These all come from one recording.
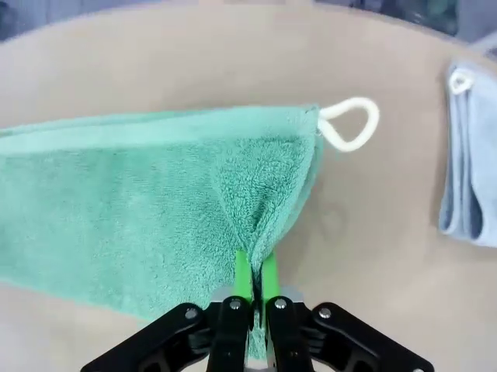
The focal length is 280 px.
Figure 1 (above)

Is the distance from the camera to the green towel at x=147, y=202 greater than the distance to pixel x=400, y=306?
No
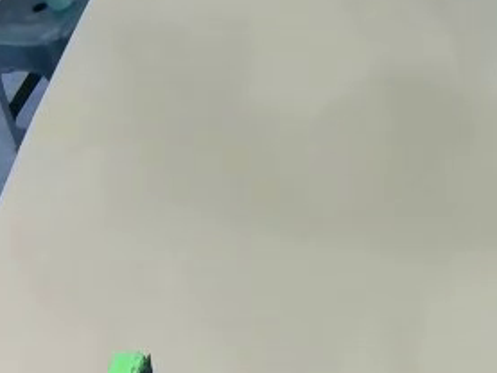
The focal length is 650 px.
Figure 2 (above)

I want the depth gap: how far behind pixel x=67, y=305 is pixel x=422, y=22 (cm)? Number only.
13.1
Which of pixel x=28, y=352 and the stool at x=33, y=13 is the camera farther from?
stool at x=33, y=13
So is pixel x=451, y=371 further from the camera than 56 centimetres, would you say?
No
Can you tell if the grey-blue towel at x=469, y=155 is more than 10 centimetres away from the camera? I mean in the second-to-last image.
Yes
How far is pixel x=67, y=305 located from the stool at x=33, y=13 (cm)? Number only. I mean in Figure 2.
115.6
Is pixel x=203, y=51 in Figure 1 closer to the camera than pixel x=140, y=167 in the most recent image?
Yes
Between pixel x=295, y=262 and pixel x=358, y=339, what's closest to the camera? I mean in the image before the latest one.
pixel x=358, y=339
